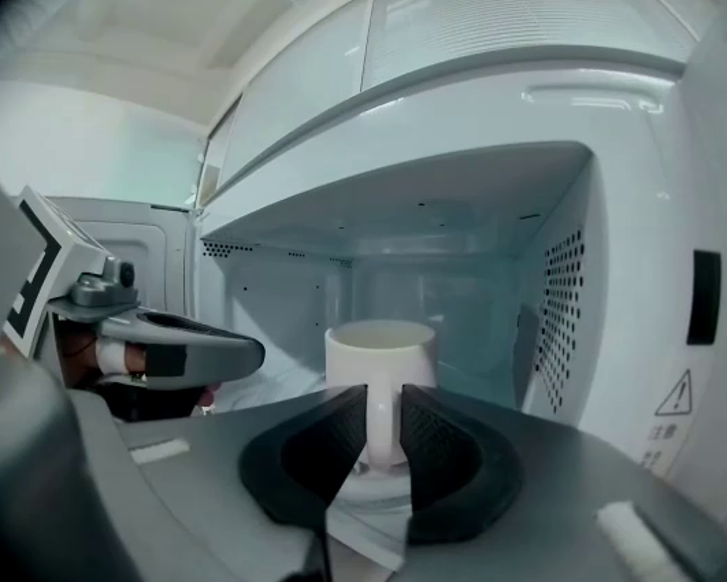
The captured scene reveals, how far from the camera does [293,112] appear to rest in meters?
0.71

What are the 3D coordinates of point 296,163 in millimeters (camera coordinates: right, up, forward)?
(-40, 72, 106)

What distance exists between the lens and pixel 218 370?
0.363 feet

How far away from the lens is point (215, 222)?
17.6cm

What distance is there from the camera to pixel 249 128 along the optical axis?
3.341 feet

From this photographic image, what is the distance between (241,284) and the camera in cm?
25.5

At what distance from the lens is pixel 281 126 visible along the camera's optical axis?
0.76 meters

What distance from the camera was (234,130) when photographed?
4.011ft

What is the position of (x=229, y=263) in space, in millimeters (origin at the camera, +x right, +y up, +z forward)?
(-168, 33, 239)

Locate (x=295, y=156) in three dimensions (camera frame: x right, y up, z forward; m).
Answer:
(-0.041, 0.077, 0.106)

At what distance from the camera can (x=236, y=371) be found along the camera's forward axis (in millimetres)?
121

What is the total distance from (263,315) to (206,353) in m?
0.19

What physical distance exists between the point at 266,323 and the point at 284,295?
0.05m

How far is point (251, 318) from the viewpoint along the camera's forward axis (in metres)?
0.27
